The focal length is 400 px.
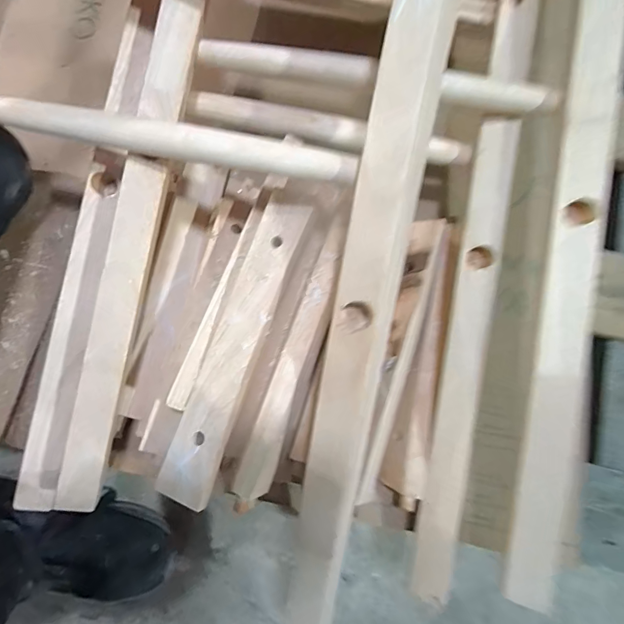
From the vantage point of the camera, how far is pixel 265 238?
319 millimetres

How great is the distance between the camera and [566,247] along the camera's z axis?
0.997 feet

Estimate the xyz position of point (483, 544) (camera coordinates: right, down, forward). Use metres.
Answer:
(0.157, 0.213, 0.382)

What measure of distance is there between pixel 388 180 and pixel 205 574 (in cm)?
49.6

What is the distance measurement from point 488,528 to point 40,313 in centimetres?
48.3

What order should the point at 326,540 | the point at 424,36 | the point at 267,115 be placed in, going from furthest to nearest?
the point at 267,115, the point at 326,540, the point at 424,36

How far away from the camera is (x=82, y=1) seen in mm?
476

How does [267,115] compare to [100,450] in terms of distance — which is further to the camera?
[267,115]

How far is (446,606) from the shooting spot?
49.3cm

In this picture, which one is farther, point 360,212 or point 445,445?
point 445,445

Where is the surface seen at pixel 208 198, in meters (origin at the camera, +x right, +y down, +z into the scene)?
(-0.108, -0.118, 0.414)

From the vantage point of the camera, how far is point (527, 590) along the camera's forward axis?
310mm

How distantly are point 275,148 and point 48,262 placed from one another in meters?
0.30

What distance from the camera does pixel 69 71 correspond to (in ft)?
1.51

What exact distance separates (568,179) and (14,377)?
20.17 inches

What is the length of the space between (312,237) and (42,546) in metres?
0.41

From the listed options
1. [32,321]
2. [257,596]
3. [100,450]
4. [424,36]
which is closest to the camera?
[424,36]

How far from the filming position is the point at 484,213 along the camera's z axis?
0.35 m

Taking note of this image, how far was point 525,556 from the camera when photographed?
1.008ft

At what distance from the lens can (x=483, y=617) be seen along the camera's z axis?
1.596ft

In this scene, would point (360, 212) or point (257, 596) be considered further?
point (257, 596)

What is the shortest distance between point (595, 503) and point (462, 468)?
17.4 cm

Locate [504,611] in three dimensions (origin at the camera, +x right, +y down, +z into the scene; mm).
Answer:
(222, 345, 485)
